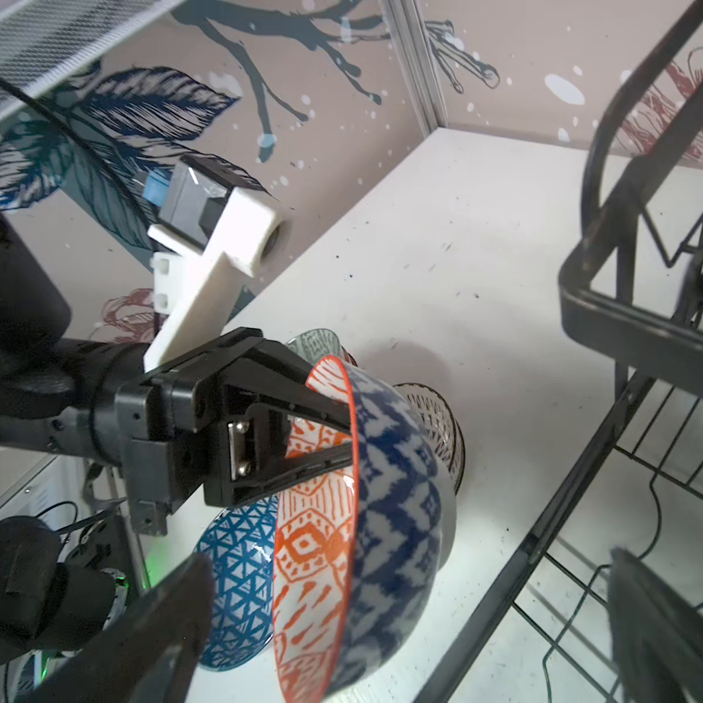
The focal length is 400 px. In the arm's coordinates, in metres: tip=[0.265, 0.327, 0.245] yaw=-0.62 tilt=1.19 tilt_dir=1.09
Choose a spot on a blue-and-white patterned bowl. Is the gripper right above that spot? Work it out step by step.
Blue-and-white patterned bowl: at (399, 494)
Going straight down, the gripper lands at: (525, 659)
Offset right in the image ≈ -0.008 m
Offset up in the image ≈ 0.024 m
Image right, in the arm's axes = (cos(yaw), sin(yaw)) = (cos(-0.62), sin(-0.62)) = (0.814, -0.581)
Image up, in the arm's axes = (-sin(yaw), cos(yaw)) = (0.581, 0.814)
Move = offset right × image right + offset up × image up = -0.008 × (0.814, -0.581) + 0.024 × (0.581, 0.814) = (0.007, 0.024) m
Goal = tip + move = (0.265, 0.327) + (0.007, 0.024) = (0.272, 0.351) m
Length of the move = √(0.007² + 0.024²) = 0.025 m
Lined up (within 0.02 m)? 0.025 ≥ 0.02, so no
